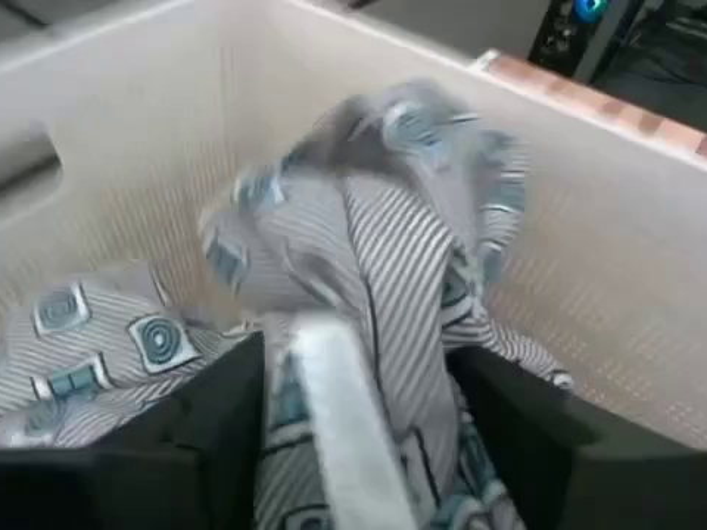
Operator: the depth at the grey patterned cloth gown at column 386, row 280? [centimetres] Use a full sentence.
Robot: The distance between the lens and the grey patterned cloth gown at column 386, row 280 is 9.8 cm.
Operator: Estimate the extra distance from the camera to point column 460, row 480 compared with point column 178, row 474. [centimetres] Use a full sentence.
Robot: Seen from the camera, point column 460, row 480 lies further off than point column 178, row 474 by about 3.9 cm.
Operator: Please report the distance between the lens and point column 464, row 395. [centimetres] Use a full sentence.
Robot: Measured from the camera, point column 464, row 395 is 9.2 cm away.
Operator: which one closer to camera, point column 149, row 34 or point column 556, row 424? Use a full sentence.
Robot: In this photo, of point column 149, row 34 and point column 556, row 424, the one closer to the camera is point column 556, row 424.
